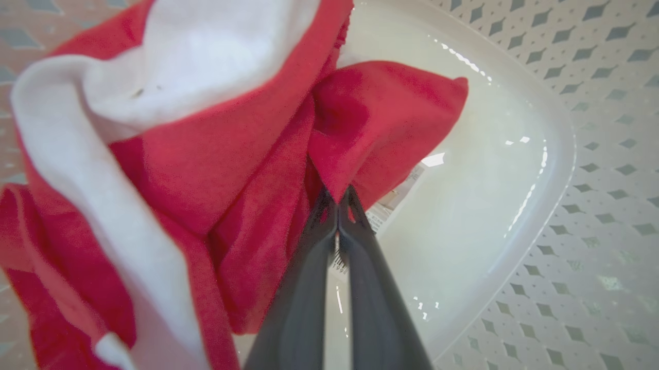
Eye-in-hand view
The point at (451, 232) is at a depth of 145 mm.
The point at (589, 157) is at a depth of 108 mm.
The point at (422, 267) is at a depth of 145 mm.
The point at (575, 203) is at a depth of 109 mm.
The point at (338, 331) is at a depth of 143 mm.
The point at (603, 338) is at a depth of 80 mm.
